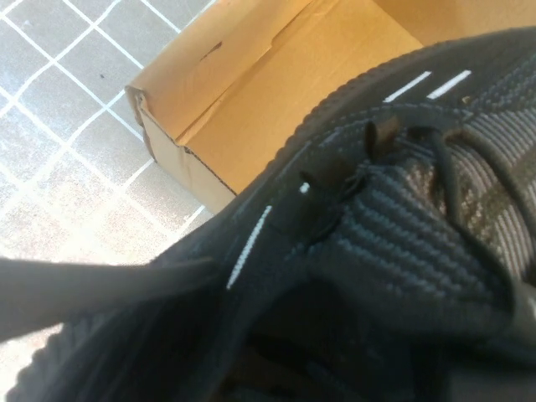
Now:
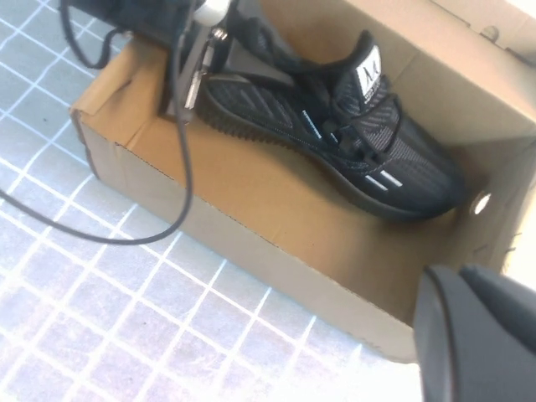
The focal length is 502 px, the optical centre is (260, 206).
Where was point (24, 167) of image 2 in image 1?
[69, 139]
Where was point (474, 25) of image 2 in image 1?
out of view
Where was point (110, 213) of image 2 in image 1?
[168, 214]
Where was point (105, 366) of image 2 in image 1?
out of view
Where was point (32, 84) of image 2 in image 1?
[90, 24]
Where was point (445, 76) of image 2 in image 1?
out of view
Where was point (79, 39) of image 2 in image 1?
out of view
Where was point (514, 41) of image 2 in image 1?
out of view
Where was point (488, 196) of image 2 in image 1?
out of view
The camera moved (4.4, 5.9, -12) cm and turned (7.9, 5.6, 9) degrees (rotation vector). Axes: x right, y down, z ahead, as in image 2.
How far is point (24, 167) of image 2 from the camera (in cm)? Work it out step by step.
Match in image 1: (69, 139)
Lens distortion: small
Without the rotation = (69, 139) rotated by (-7.9, -5.6, -9) degrees = (9, 243)
Disparity in y = 243 - 167 = 76 px
Pixels from centre = 243 - 206 = 37 px
Depth = (focal length * move down - pixels from centre * move ahead) / disparity = (502 * 5.9 - 37 * (-12)) / 76 = (2961.8 - (-444)) / 76 = 3405.8 / 76 = 44.8 cm
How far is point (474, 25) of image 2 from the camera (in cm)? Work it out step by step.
Match in image 1: out of view, so can't triangulate
Depth by eye ≈ 56.3 cm
